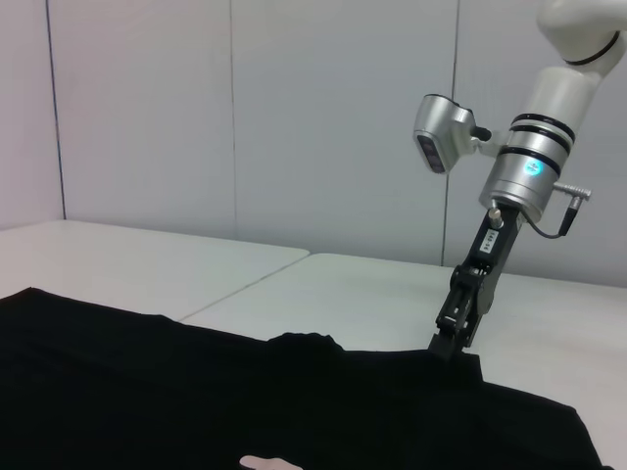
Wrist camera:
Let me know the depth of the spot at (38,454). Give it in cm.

39.5 centimeters.

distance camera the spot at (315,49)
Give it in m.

0.890 meters.

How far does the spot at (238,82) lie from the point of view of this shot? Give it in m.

0.952 meters.

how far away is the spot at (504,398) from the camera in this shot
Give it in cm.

45.4 centimeters.

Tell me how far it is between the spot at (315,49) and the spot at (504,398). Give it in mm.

607 millimeters.

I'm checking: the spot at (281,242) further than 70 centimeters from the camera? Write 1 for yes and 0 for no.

1

